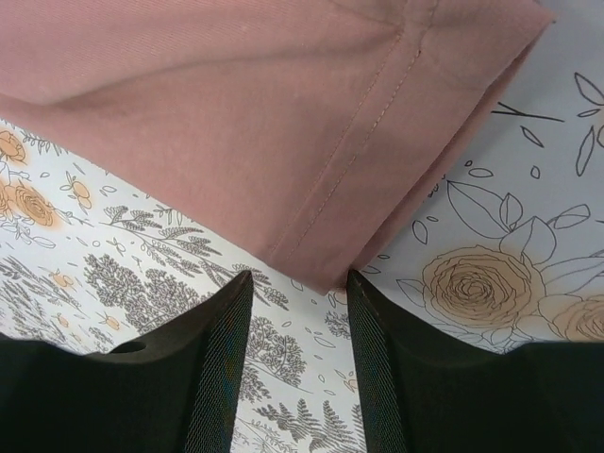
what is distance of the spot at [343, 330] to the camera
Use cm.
approximately 17.4 cm
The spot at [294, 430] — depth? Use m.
approximately 0.254 m
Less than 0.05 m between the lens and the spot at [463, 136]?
nope
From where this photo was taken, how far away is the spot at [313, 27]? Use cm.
approximately 9.9 cm
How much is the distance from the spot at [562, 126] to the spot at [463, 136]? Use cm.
approximately 2.4 cm
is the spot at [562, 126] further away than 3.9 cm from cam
yep
